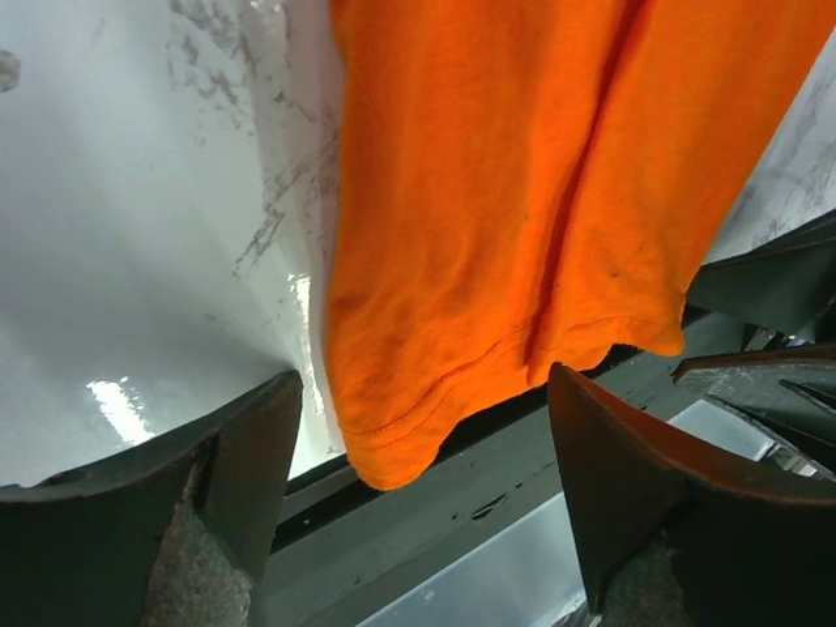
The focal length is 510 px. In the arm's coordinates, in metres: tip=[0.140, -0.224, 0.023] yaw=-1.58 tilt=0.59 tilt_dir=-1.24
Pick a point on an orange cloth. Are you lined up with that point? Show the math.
Orange cloth: at (550, 156)
Where the gripper would land: (402, 359)
Gap right in the picture: about 0.051 m
Gap up in the picture: about 0.052 m
Picture right, in the arm's axes = (cos(yaw), sin(yaw)) = (cos(-1.58), sin(-1.58)) = (-0.009, -1.000)
Picture up, in the arm's axes = (-sin(yaw), cos(yaw)) = (1.000, -0.009)
Move = gap right * picture right + gap up * picture up = 0.051 * (-0.009, -1.000) + 0.052 * (1.000, -0.009) = (0.052, -0.051) m
Target = tip + move = (0.140, -0.224) + (0.052, -0.051) = (0.192, -0.275) m
Distance to move = sqrt(0.052^2 + (-0.051)^2) = 0.073 m
Lined up (within 0.02 m)? 0.073 >= 0.02, so no
